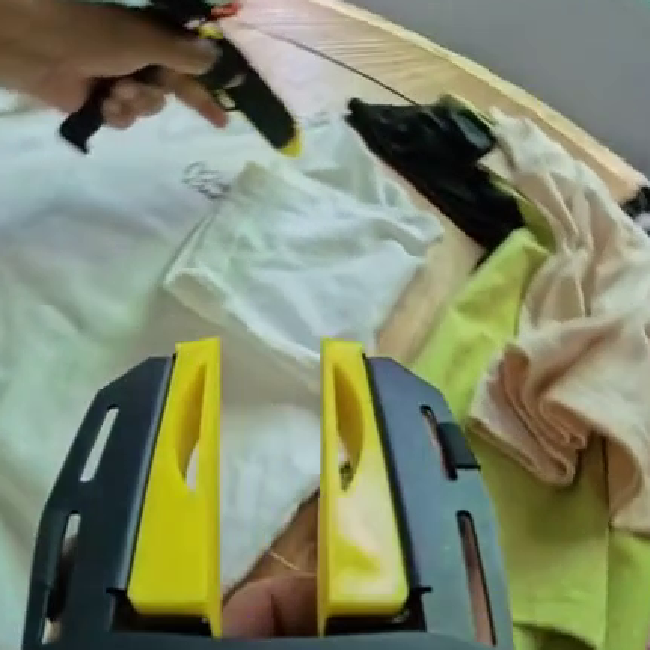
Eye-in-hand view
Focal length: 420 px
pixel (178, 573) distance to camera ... 57 mm.
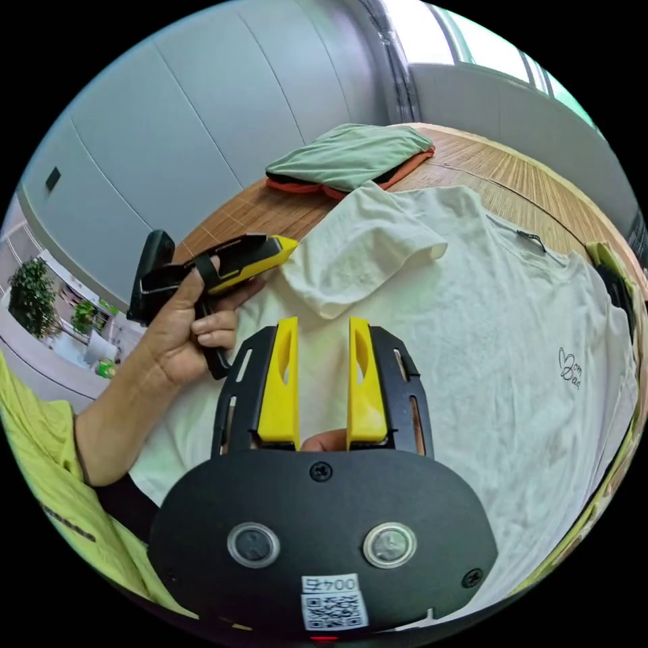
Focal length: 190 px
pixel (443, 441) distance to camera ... 116 mm.
